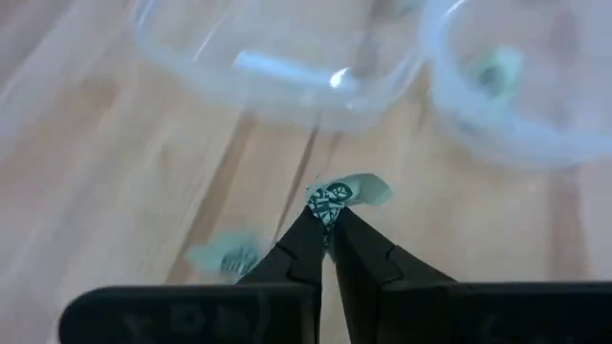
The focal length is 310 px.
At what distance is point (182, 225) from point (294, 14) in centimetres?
15.3

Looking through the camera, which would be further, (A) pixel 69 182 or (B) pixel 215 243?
(A) pixel 69 182

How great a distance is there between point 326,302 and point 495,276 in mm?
74

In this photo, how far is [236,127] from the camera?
179 mm

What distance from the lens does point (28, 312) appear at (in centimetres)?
15.5

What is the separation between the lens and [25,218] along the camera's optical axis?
0.177m

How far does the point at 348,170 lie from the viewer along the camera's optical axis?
160mm

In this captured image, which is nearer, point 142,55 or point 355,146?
point 355,146

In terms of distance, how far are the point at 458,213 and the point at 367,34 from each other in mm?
121

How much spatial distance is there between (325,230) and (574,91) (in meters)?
0.159

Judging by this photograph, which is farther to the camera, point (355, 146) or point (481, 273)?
point (355, 146)

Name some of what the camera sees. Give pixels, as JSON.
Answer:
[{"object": "clear rectangular container", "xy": [277, 71]}]

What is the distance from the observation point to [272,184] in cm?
16.3

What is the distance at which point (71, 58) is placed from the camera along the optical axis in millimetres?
219

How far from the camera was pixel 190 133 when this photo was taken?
0.597 ft

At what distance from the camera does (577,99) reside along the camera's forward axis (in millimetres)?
155

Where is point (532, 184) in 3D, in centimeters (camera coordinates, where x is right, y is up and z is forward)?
(10.8, -0.6, 14.6)

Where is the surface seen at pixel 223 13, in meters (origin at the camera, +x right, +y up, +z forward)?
(-0.056, 0.110, 0.217)
